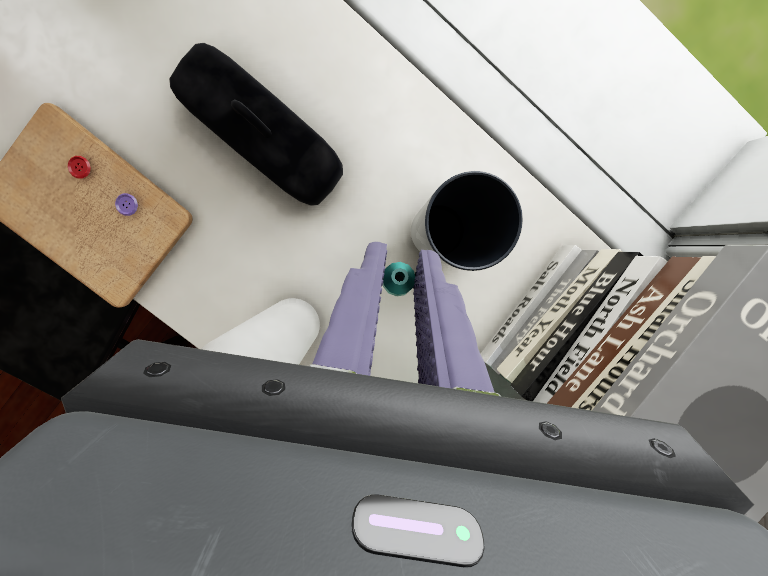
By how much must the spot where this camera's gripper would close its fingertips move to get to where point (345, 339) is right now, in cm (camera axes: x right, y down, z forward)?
(-2.2, 3.0, -9.9)

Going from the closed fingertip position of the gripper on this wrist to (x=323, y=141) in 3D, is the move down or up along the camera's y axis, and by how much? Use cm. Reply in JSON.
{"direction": "up", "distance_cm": 15.7}

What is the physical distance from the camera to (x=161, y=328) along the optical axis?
1.289 metres

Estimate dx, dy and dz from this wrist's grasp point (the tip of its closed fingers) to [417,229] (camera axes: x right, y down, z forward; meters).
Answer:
(0.025, -0.048, 0.157)

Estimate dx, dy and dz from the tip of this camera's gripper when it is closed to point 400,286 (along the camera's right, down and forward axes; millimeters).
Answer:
(0, 13, -9)

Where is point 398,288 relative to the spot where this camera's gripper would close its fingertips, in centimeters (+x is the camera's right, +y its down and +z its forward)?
(-0.2, 1.4, -0.8)

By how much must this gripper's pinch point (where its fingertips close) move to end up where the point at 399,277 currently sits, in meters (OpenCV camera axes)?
(-0.001, 0.008, 0.000)

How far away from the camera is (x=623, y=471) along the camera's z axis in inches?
2.59

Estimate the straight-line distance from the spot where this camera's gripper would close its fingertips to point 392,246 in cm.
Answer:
25.9

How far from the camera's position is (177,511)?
47mm

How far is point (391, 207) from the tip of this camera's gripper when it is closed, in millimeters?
266

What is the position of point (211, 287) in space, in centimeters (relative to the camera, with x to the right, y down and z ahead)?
(-23.2, -0.1, 46.3)

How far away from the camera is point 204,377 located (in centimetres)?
7.1

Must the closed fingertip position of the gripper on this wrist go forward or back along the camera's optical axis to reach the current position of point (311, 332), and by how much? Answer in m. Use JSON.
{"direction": "forward", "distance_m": 0.204}

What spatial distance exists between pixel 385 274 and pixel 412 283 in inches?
0.66

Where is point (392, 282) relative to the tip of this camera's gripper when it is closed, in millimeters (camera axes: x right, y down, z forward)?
(-5, 11, -9)

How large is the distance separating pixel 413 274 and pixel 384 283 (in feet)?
0.059

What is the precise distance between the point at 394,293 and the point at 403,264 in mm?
18

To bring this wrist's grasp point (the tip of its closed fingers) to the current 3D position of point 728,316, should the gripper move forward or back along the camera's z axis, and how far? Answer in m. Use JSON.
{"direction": "forward", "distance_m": 0.021}

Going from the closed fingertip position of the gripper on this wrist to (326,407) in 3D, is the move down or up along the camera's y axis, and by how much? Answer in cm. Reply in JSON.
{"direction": "down", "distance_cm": 3.8}
